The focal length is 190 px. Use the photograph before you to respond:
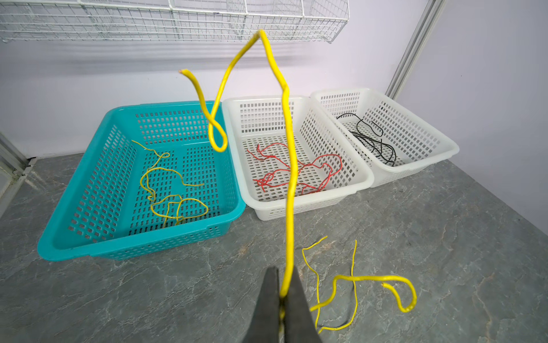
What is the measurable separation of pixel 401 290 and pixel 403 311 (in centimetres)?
3.4

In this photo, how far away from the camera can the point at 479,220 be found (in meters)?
0.465

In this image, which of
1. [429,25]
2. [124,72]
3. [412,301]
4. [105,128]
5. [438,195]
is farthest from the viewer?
[429,25]

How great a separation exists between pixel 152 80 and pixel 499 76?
918 mm

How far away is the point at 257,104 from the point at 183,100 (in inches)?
8.04

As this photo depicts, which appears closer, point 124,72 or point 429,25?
point 124,72

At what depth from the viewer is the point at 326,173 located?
1.616 feet

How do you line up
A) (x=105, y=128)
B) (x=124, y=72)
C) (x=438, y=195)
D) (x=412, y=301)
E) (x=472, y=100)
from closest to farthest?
(x=412, y=301) → (x=105, y=128) → (x=124, y=72) → (x=438, y=195) → (x=472, y=100)

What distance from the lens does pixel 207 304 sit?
30.3 cm

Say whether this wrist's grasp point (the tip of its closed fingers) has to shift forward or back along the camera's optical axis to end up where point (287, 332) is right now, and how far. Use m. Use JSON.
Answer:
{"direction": "back", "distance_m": 0.033}

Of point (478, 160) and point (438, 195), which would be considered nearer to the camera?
point (438, 195)

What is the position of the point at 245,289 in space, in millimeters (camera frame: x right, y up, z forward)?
(-54, -187, 321)

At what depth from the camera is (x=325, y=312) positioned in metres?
0.310

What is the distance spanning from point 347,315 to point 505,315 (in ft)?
0.925

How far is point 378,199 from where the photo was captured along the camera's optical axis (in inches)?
18.85

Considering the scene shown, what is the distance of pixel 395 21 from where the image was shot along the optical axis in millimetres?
627

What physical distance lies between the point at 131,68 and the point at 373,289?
0.669m

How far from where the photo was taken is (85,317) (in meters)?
0.280

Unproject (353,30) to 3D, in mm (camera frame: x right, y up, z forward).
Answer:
(232, 398, 594)

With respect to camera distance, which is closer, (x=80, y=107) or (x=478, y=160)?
(x=80, y=107)

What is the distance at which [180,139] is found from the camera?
53.1cm

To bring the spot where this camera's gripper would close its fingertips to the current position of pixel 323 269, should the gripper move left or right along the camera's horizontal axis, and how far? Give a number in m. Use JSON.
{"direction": "right", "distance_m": 0.084}

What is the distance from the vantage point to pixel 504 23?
19.73 inches

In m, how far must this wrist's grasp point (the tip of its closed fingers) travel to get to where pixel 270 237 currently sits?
0.301

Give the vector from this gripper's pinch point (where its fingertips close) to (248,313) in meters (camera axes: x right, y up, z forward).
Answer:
(-0.045, -0.159, 0.206)

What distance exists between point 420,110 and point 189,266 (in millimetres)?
874

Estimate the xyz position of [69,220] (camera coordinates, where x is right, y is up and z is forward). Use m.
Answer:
(-0.298, -0.069, 0.275)
